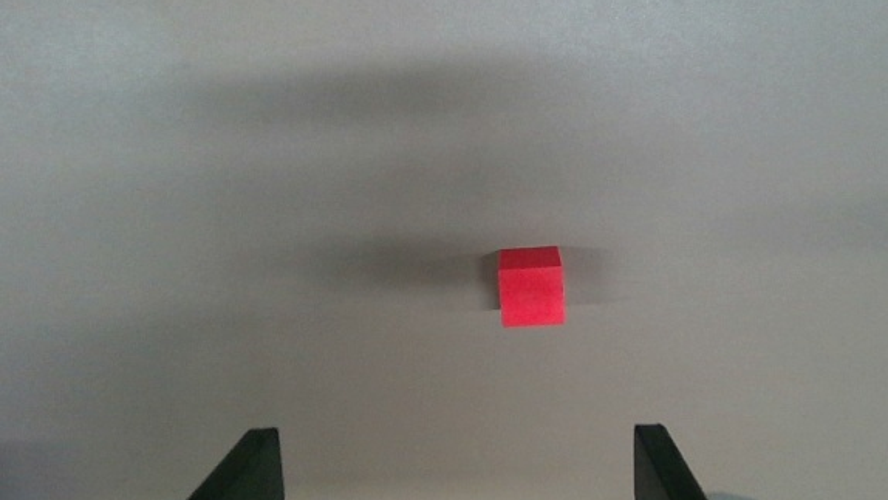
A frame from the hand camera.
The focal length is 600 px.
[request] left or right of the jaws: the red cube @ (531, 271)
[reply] right
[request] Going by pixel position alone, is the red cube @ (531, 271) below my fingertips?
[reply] no
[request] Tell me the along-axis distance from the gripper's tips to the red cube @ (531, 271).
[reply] 7 in
